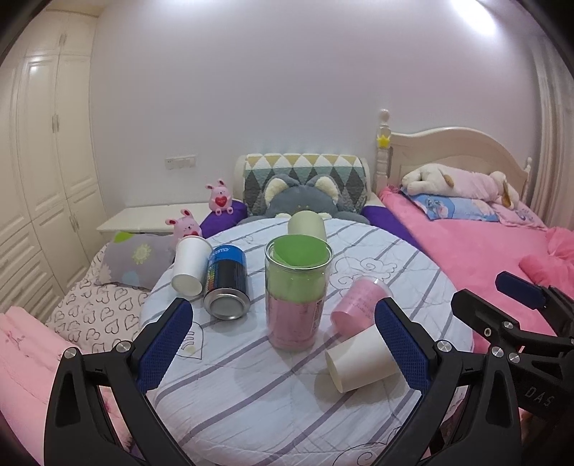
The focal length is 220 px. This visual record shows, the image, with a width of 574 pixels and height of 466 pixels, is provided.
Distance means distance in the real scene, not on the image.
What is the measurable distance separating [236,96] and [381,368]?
1.37 metres

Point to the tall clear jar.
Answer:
(297,294)

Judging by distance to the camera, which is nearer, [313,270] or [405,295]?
[313,270]

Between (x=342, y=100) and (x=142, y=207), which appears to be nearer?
(x=342, y=100)

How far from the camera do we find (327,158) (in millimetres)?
1161

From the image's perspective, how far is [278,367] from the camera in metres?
0.23

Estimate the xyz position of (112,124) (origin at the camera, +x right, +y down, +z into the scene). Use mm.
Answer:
(-1302, -849, 1158)

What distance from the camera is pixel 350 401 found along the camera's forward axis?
177mm

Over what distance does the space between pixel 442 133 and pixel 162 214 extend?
6.271ft

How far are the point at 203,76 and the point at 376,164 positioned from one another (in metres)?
1.20

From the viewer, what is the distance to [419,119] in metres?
1.04

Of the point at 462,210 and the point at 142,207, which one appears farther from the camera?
the point at 142,207

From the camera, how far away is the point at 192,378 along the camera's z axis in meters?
0.20

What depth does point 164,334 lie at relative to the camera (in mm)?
77

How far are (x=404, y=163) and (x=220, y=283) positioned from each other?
132.8cm

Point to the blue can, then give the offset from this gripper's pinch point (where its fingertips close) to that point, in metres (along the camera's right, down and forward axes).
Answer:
(226, 283), offset (-0.072, 0.028, 0.146)

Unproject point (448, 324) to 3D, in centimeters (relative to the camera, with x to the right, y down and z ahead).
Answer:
(25.0, 13.4, 24.2)

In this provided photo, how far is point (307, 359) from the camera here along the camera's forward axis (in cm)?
23.4

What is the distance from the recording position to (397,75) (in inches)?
36.54
